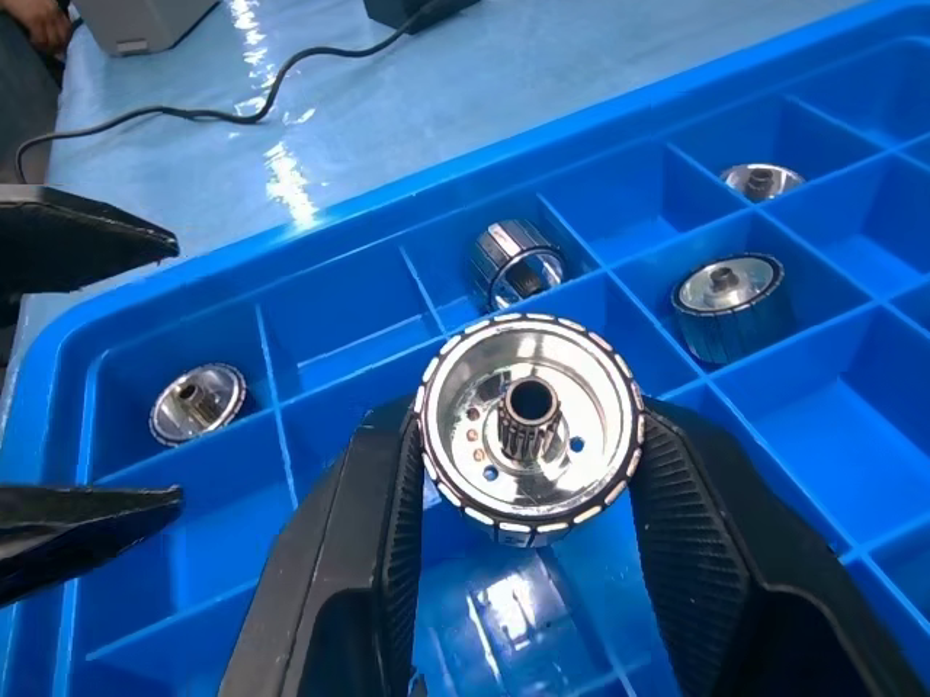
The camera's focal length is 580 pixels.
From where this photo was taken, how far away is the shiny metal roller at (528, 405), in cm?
Somewhere near 9.0 cm.
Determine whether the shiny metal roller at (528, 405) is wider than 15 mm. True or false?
True
